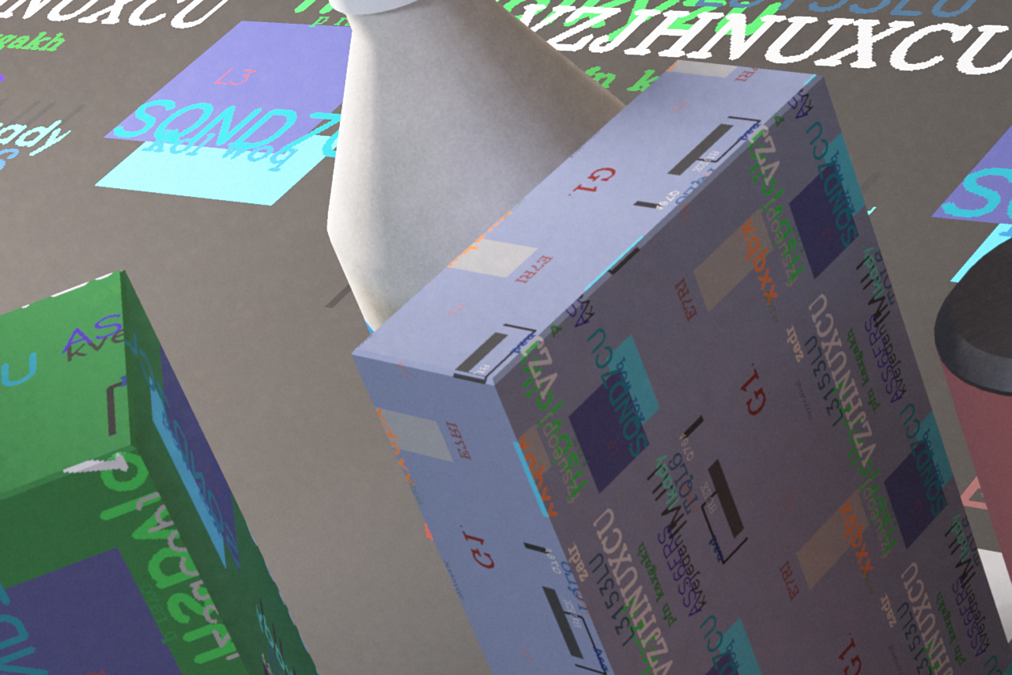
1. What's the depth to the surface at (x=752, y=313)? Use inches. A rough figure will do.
22
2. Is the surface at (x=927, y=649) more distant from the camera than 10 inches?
Yes.
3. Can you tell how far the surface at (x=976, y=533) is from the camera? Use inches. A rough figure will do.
28
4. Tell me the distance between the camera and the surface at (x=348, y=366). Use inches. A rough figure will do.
34
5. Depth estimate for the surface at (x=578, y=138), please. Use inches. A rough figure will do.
24
